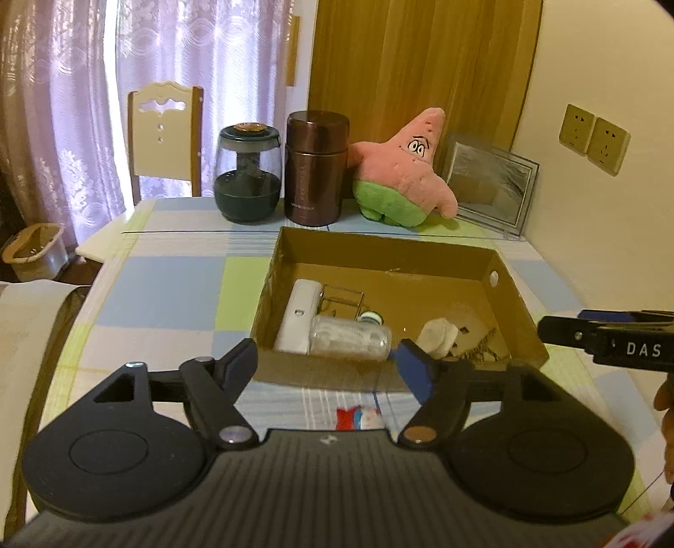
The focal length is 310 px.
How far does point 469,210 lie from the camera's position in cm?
63.3

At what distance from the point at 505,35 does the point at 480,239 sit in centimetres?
46.7

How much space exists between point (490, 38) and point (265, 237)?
621 mm

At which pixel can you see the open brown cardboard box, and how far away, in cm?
(381, 245), 44.9 cm

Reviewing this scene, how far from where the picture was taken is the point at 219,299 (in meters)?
0.397

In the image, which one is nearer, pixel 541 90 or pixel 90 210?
pixel 541 90

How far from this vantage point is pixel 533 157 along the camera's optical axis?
576 mm

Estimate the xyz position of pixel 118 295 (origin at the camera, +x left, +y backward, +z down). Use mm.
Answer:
(296, -371, 39)

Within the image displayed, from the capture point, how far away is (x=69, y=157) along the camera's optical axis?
3.619 feet

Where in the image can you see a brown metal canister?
(316, 167)

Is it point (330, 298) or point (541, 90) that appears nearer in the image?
point (330, 298)

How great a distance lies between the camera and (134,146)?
1052mm

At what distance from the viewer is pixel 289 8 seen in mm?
967

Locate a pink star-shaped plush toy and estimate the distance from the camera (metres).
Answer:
(405,173), 0.512 metres

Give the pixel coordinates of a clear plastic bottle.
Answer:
(350, 337)

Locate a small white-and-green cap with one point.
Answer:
[371,317]

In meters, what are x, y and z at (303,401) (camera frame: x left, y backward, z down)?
(0.026, -0.303, 0.138)

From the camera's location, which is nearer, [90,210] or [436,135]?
[436,135]

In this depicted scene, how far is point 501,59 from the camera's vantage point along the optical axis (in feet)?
1.613

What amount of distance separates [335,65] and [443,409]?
1.884 feet

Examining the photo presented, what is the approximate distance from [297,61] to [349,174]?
43.1 cm

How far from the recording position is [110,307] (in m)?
0.352

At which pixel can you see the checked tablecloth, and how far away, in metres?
(169,295), 0.388 metres
